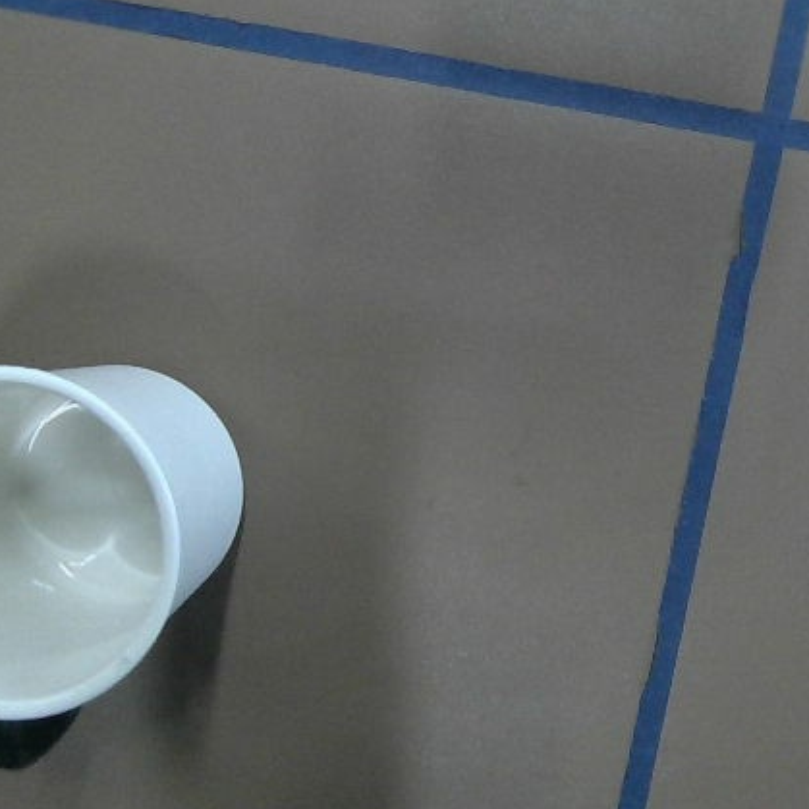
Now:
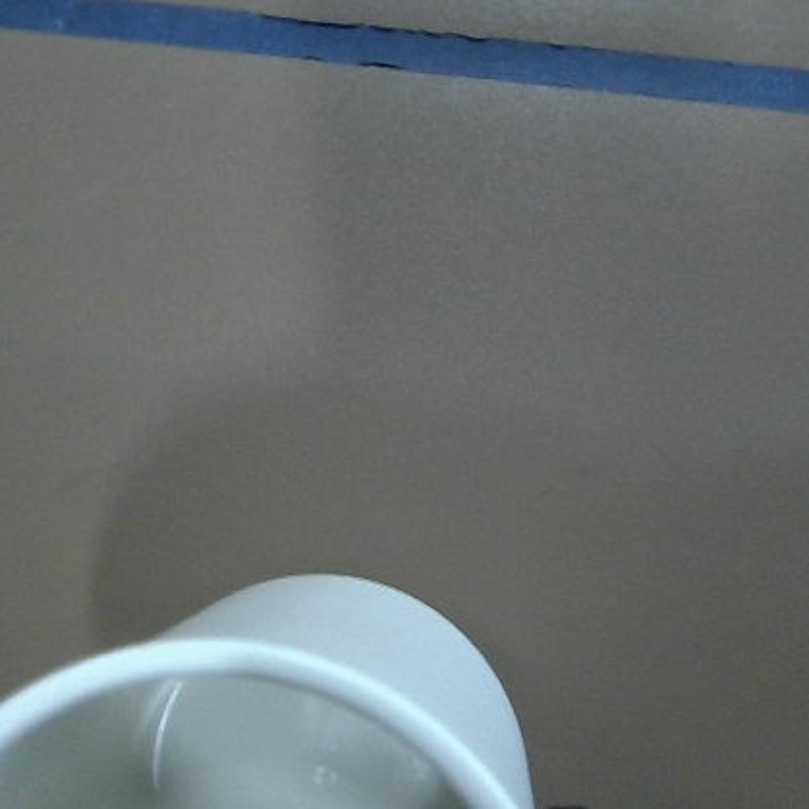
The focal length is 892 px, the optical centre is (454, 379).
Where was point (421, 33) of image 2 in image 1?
[204, 16]
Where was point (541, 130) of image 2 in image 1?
[280, 88]
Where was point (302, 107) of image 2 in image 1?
[124, 62]
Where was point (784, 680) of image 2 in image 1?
[409, 447]
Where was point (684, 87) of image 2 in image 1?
[374, 65]
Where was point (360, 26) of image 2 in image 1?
[164, 8]
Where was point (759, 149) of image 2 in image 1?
[420, 111]
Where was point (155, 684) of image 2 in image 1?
[24, 424]
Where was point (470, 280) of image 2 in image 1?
[229, 186]
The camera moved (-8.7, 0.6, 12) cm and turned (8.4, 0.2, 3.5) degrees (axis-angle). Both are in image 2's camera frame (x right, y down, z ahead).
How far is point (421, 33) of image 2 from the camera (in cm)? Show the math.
Same point in image 1: (204, 16)
Lens distortion: small
Without the rotation = (204, 16) rotated by (-8.4, -0.2, -3.5) degrees = (195, 175)
Shift in x = 195 - 421 = -226 px
Pixels from centre = 195 - 454 = -259 px
Depth = (focal length · move right - pixels from centre · move ahead) / shift = (892 · (-8.7) - (-259) · 12) / (-226) = (-7760.4 - (-3108)) / (-226) = -4652.4 / (-226) = 20.6 cm
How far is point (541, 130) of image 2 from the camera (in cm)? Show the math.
Same point in image 1: (280, 88)
Lens distortion: small
Without the rotation = (280, 88) rotated by (-8.4, -0.2, -3.5) degrees = (270, 238)
Shift in x = 270 - 541 = -271 px
Pixels from centre = 270 - 454 = -184 px
Depth = (focal length · move right - pixels from centre · move ahead) / shift = (892 · (-8.7) - (-184) · 12) / (-271) = (-7760.4 - (-2208)) / (-271) = -5552.4 / (-271) = 20.5 cm
